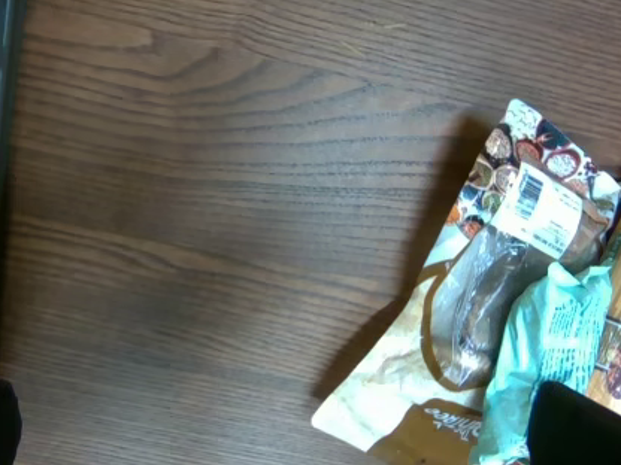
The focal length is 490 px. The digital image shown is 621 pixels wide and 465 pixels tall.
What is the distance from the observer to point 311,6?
0.951 ft

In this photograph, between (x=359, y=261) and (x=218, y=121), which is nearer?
(x=218, y=121)

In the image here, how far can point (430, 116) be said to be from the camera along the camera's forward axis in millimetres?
308

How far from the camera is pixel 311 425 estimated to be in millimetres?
322

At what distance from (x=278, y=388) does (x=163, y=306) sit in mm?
92

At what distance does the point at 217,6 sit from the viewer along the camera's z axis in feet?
0.927

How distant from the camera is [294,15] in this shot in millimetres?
289

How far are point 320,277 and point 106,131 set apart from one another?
15.9cm

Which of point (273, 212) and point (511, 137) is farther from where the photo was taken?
point (273, 212)

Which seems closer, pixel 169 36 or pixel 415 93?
pixel 169 36

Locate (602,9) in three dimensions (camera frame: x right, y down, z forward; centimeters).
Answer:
(17.9, -13.8, 31.4)

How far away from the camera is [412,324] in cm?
29.0

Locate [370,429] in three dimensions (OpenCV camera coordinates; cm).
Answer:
(3.7, 12.2, 30.2)

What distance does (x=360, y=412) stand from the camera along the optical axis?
298mm

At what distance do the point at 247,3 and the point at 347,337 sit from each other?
0.215m

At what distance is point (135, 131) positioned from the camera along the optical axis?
28.4 cm

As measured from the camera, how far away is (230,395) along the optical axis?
312 mm

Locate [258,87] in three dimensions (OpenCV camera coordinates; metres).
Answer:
(-0.032, -0.088, 0.291)

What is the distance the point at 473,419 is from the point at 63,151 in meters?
0.293

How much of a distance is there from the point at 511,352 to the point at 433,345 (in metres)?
0.041

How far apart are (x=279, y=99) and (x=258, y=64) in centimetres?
2.4
